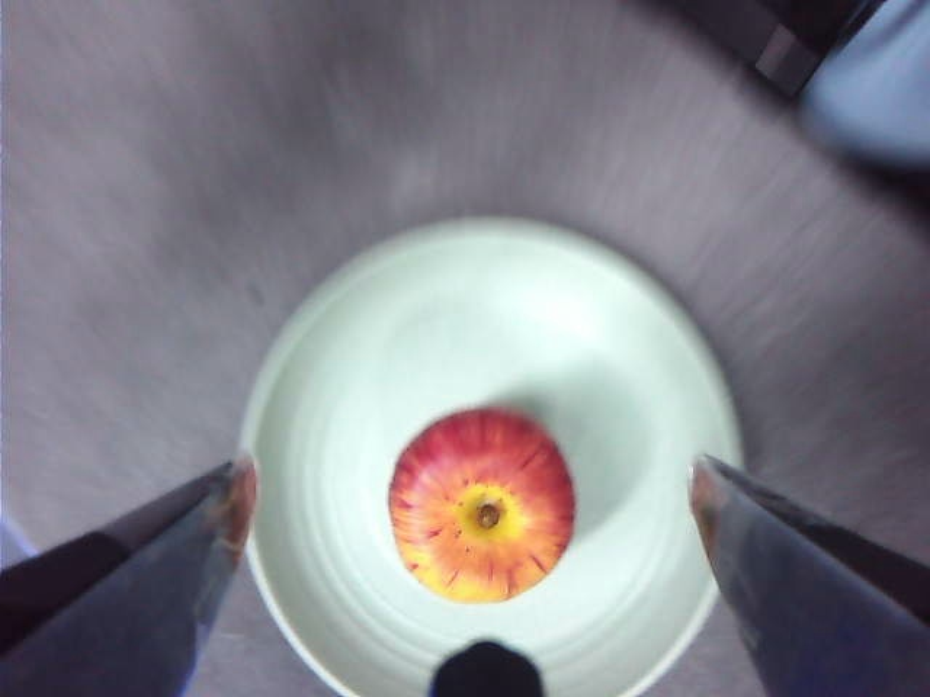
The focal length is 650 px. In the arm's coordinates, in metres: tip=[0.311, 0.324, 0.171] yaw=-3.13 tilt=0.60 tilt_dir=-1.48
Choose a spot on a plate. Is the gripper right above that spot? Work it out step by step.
Plate: pixel (436, 336)
Spot straight below the gripper: (487, 481)
Offset right in the image ~ -0.024 m
Offset up in the image ~ 0.063 m
Image right, in the arm's axes = (cos(yaw), sin(yaw)) = (cos(-3.13), sin(-3.13)) = (-1.000, -0.012)
Image up, in the arm's axes = (-sin(yaw), cos(yaw)) = (0.012, -1.000)
Move = offset right * image right + offset up * image up = -0.024 * (-1.000, -0.012) + 0.063 * (0.012, -1.000) = (0.025, -0.063) m
New position = tip + move = (0.311, 0.324) + (0.025, -0.063) = (0.336, 0.261) m
Distance to move = sqrt(0.025**2 + (-0.063)**2) = 0.068 m
Lined up (within 0.02 m)? 0.068 >= 0.02, so no
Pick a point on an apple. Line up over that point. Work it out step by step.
Apple: pixel (483, 504)
Spot straight below the gripper: (487, 481)
Offset right in the image ~ -0.001 m
Offset up in the image ~ -0.007 m
Image right, in the arm's axes = (cos(yaw), sin(yaw)) = (cos(-3.13), sin(-3.13)) = (-1.000, -0.012)
Image up, in the arm's axes = (-sin(yaw), cos(yaw)) = (0.012, -1.000)
Move = offset right * image right + offset up * image up = -0.001 * (-1.000, -0.012) + (-0.007) * (0.012, -1.000) = (0.001, 0.007) m
New position = tip + move = (0.311, 0.324) + (0.001, 0.007) = (0.312, 0.331) m
Distance to move = sqrt(0.001**2 + 0.007**2) = 0.007 m
Lined up already (within 0.02 m)? 0.007 < 0.02, so yes
